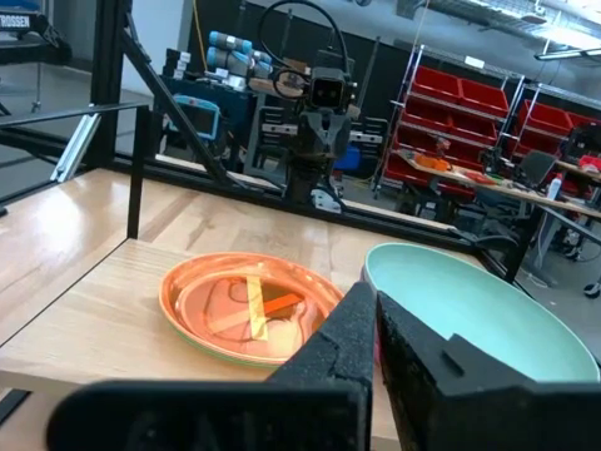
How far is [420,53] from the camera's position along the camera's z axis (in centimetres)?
363.5

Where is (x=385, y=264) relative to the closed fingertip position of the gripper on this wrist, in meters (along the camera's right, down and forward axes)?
(0.061, 0.018, 0.270)

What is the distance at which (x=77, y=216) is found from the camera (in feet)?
1.762

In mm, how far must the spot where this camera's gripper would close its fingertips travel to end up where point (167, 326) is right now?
229

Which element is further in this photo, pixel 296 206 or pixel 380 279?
pixel 296 206

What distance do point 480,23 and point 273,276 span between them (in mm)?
4477

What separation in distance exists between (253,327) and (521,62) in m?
4.627

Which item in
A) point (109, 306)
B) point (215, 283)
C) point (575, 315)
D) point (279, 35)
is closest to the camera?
point (109, 306)

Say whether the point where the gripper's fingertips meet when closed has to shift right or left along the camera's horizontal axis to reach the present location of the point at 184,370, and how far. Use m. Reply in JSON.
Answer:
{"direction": "left", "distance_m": 0.091}

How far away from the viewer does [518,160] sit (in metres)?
3.581

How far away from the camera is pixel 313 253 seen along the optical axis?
59.8 cm

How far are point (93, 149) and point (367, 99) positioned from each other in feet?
11.109

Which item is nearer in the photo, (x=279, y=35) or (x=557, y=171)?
(x=557, y=171)

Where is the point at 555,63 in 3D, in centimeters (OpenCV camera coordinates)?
(256.9, -163.6, 391.8)

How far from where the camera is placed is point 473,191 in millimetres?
3136

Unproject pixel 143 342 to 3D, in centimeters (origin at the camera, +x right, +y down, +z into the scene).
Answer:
(-10.4, 7.8, 27.9)

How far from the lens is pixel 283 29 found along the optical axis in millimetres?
3852

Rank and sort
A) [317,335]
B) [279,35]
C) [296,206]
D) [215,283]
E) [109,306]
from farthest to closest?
1. [279,35]
2. [296,206]
3. [215,283]
4. [109,306]
5. [317,335]

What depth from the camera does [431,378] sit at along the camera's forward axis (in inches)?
2.37

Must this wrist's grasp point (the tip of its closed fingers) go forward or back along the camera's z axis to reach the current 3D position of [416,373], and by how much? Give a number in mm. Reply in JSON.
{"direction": "back", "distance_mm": 41}

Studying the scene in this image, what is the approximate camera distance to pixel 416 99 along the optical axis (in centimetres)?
352.7

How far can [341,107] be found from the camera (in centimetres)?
57.3

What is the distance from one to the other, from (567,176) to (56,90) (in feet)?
14.673

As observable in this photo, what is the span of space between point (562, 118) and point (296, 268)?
4228 mm

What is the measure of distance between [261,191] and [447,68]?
3619 mm

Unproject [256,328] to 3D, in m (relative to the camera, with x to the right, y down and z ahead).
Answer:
(-0.033, 0.079, 0.313)

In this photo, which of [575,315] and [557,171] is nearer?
[575,315]
